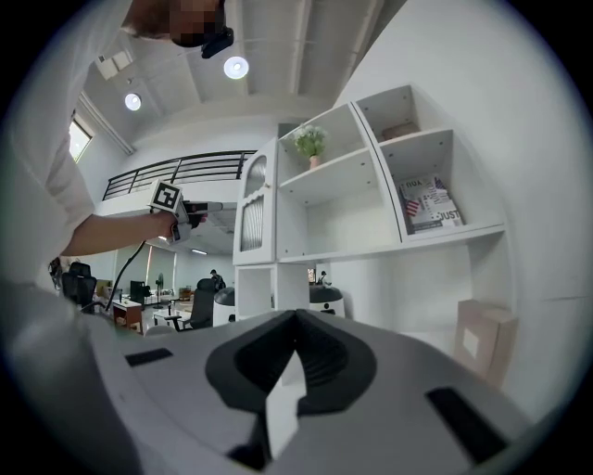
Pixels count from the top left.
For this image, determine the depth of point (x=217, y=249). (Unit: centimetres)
approximately 511.0 centimetres
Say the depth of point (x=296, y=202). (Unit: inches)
approximately 27.0 inches
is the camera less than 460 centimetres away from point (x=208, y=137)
yep
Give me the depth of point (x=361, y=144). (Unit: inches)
approximately 24.2 inches
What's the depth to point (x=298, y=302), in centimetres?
approximately 56.9 centimetres
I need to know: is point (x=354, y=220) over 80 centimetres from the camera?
nope
